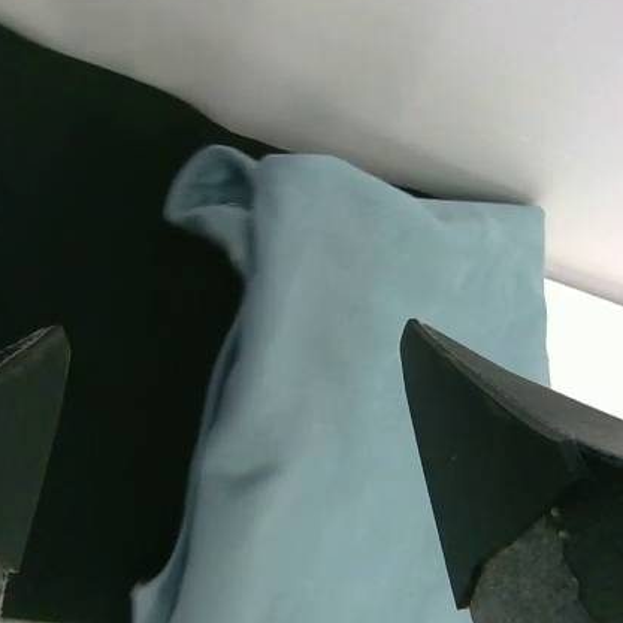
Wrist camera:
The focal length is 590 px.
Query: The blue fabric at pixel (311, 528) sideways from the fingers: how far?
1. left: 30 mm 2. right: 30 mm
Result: 2. right: 30 mm
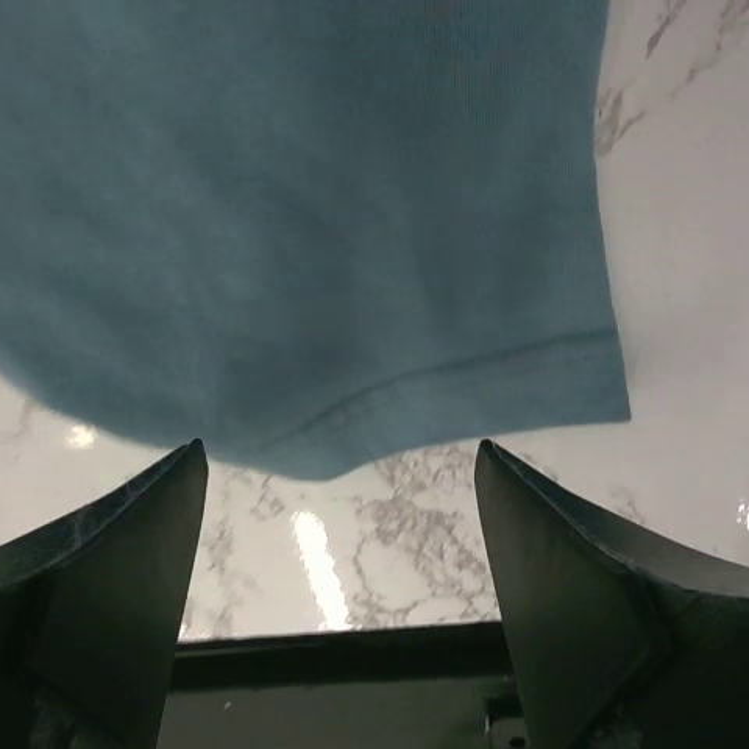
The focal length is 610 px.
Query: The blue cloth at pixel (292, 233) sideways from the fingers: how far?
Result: Left: 12 mm
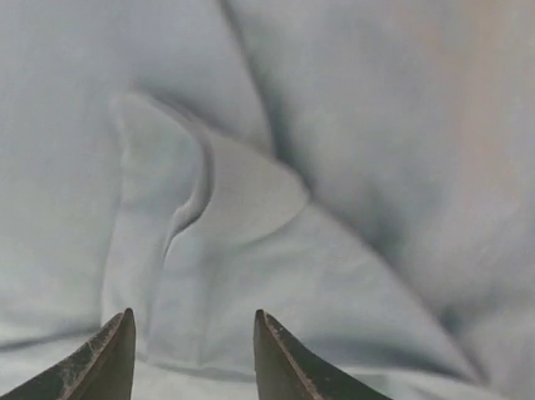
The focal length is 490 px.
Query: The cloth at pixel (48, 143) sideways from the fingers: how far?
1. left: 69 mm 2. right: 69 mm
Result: 1. left: 69 mm
